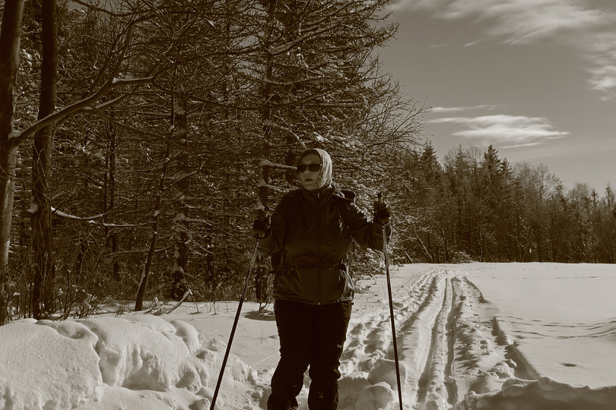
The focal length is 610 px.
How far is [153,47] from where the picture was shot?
9.16 metres

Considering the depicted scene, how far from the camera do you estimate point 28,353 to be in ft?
14.3

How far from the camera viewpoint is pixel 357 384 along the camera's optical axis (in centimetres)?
490

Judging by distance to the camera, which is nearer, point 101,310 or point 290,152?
point 101,310

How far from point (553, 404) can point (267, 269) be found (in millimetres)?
8639

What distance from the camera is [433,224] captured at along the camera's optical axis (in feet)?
152

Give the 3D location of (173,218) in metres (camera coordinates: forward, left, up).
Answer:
(12.77, 2.88, -0.27)

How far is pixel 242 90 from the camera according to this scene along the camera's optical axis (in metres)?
12.8

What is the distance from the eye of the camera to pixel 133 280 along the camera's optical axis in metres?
12.7

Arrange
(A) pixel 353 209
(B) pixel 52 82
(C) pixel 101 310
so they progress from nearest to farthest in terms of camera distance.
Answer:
1. (A) pixel 353 209
2. (B) pixel 52 82
3. (C) pixel 101 310

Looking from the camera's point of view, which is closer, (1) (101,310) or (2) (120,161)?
(1) (101,310)

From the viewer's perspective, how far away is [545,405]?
436cm

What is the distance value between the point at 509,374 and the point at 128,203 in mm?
8492

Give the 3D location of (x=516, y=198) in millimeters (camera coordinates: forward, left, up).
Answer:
(62847, -20796, 717)

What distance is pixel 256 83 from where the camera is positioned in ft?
37.5

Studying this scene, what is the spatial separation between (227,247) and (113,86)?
373 inches

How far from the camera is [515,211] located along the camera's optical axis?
6190cm

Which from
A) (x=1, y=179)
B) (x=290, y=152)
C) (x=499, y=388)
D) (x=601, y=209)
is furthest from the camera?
(x=601, y=209)

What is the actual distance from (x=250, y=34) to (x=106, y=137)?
28.7 ft

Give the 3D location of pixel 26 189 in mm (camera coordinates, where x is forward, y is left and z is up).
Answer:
(12430, 5941, 336)

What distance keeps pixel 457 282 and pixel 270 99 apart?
1131cm

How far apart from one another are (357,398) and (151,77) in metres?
3.82

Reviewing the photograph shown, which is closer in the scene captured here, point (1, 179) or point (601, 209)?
point (1, 179)
